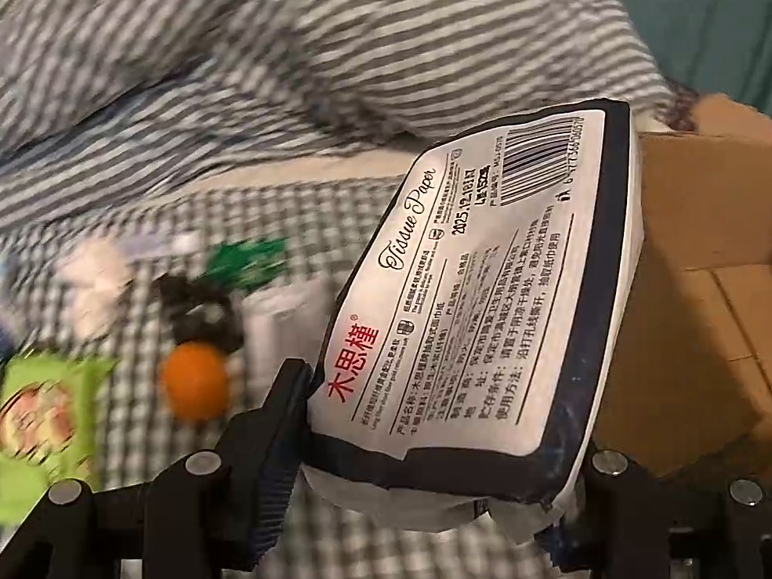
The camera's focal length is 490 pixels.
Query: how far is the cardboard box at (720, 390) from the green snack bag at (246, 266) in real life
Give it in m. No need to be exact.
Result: 0.34 m
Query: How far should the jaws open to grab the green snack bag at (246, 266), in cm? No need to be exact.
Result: 4 cm
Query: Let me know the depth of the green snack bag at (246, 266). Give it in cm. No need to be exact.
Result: 38 cm
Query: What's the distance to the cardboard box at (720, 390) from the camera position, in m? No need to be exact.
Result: 0.18 m
